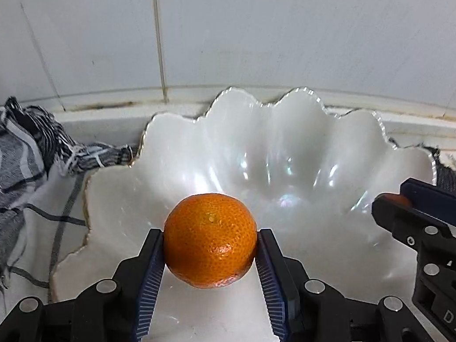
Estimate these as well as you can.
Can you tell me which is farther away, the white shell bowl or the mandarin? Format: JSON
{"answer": "white shell bowl"}
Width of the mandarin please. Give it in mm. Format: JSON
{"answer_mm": 39}
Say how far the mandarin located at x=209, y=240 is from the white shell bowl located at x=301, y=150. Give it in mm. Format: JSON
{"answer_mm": 150}
